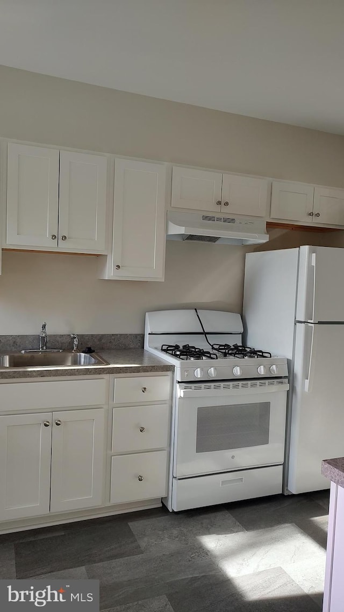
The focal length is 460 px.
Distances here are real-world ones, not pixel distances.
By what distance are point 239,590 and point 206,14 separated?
2.66 m

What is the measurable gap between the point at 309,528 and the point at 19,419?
1763 mm

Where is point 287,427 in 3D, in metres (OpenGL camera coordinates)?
(0.77, -0.81, -3.11)

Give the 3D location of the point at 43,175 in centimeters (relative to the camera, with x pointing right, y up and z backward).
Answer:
(-75, 76, -270)

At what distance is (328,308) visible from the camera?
298 centimetres

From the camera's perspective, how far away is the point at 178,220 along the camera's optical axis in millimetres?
3061

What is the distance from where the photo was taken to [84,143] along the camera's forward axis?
9.85ft

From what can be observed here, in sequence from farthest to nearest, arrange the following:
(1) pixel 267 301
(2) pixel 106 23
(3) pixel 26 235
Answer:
1. (1) pixel 267 301
2. (3) pixel 26 235
3. (2) pixel 106 23

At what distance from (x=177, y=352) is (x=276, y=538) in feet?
3.97

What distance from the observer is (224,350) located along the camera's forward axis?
318 centimetres

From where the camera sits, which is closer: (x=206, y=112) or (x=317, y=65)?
(x=317, y=65)

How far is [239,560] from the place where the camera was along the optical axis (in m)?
2.35

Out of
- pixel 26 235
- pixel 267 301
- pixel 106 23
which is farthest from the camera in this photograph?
pixel 267 301

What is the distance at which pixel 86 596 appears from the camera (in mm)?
2006

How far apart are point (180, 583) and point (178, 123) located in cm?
280

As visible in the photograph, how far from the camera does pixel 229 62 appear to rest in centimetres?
262

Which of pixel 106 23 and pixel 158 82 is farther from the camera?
pixel 158 82

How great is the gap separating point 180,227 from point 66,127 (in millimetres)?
966

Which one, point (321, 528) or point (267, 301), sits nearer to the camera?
point (321, 528)

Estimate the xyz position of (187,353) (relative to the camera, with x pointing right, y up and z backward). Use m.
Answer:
(0.10, -0.30, -2.92)

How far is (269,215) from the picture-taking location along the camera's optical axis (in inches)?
135

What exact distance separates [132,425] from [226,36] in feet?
7.05

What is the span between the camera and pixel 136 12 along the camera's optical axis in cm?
216
